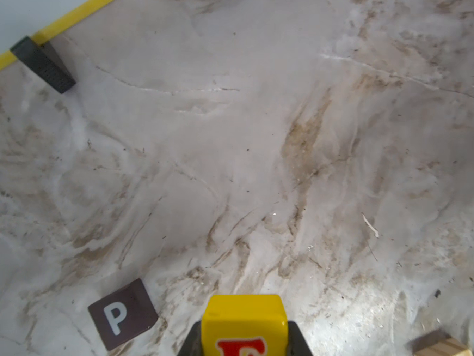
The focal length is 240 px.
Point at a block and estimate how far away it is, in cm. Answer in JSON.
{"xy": [244, 321], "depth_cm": 7.9}
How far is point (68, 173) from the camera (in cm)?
16.4
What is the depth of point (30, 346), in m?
0.159
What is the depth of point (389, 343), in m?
0.163
